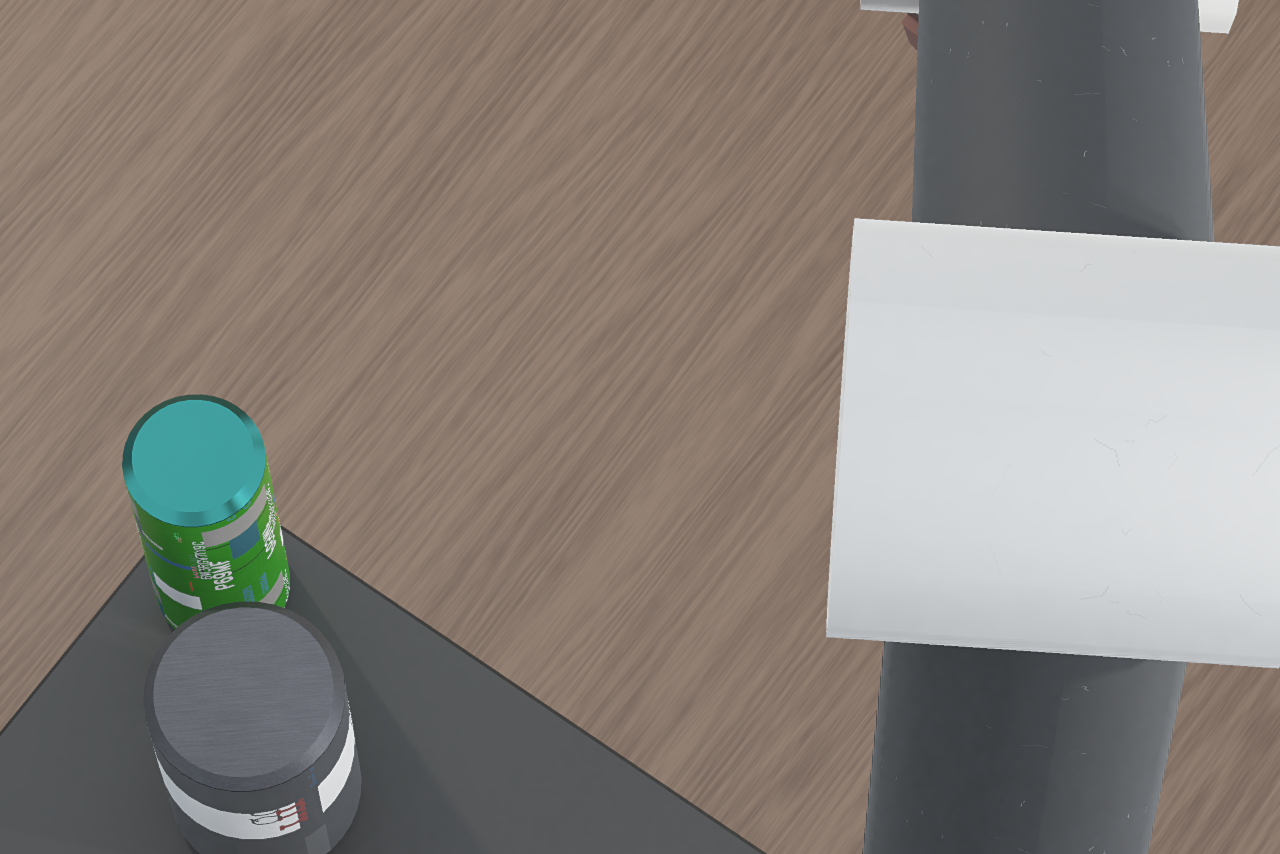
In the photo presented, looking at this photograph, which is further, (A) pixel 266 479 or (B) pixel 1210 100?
(B) pixel 1210 100

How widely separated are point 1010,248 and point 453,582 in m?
1.392

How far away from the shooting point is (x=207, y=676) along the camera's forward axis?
5.690 feet

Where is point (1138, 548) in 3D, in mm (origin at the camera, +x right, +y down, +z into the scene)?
(125, 31, 1190)

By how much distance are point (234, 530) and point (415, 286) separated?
0.913 meters

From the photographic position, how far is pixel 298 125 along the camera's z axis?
269.6 cm

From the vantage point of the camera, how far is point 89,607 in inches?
101.62

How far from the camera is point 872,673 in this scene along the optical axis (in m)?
2.564

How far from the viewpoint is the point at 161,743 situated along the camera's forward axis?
172.7 cm

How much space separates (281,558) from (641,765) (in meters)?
0.745

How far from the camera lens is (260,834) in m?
1.767

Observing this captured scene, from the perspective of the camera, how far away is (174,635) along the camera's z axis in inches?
68.61

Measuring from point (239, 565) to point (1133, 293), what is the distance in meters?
0.649

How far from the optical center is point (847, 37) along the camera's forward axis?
2.717 metres

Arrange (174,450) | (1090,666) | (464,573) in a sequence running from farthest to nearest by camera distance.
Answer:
(464,573) → (174,450) → (1090,666)

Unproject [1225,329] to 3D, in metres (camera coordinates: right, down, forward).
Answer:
(0.147, -0.025, 1.192)

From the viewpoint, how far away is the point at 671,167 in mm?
2685

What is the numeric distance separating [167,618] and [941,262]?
70.3 centimetres

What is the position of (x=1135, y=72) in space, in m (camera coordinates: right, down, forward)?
(0.139, -0.099, 1.327)

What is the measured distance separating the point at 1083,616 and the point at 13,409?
58.84 inches

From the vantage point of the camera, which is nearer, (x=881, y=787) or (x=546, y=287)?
(x=881, y=787)

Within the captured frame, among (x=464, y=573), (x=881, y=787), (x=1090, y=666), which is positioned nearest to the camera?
(x=1090, y=666)

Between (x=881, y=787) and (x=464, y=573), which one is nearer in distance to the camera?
(x=881, y=787)
